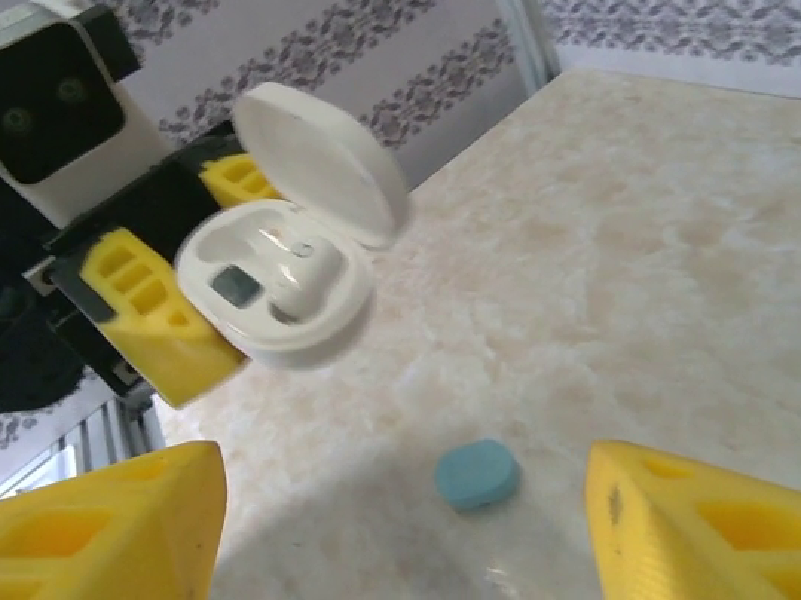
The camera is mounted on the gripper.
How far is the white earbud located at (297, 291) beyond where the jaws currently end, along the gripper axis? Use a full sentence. Measured along the approach axis, the fingertips are short of the white earbud located at (297, 291) by 0.05 m.
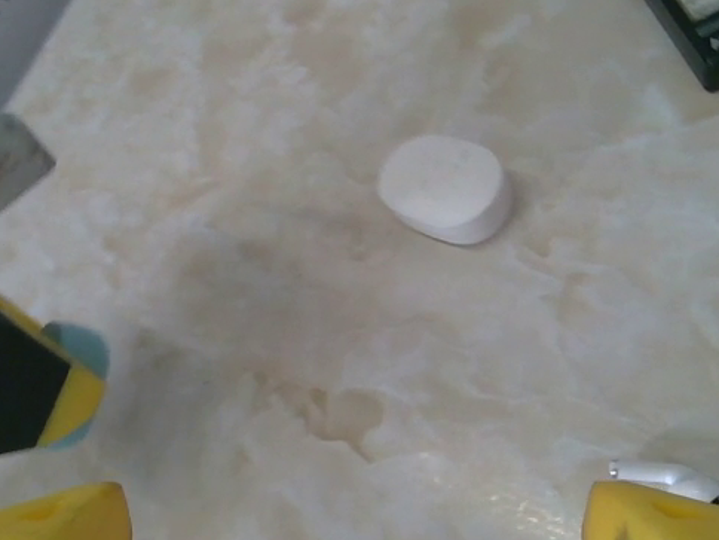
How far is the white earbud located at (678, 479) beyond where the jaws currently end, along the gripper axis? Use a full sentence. Measured along the approach axis, the fingertips are short of the white earbud located at (678, 479) by 0.07 m.
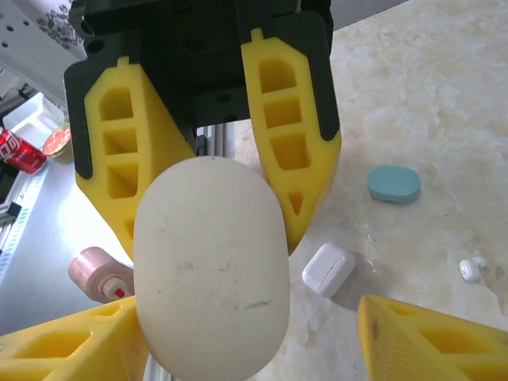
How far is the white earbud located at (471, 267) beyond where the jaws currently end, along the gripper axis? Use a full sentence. Measured along the approach axis, the fingertips are short of the white earbud located at (471, 267) by 0.17 m.
